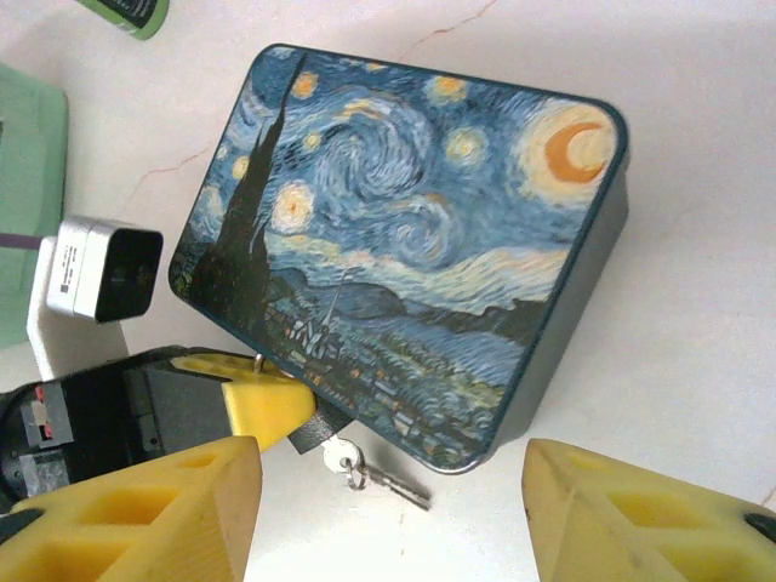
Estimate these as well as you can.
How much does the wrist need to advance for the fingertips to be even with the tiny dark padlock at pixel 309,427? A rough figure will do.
9 cm.
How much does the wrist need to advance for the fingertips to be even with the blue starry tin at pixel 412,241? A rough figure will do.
9 cm.
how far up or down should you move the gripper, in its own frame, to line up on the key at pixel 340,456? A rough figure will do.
Down: 10 cm.
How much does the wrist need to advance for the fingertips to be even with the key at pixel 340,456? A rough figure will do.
10 cm.
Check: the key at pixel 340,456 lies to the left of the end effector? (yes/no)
Yes.
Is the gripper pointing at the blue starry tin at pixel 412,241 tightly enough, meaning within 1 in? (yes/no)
Yes.
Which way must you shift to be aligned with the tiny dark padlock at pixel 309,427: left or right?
Left.
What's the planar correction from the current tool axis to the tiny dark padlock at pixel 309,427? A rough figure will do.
Left: 4 cm; down: 8 cm.
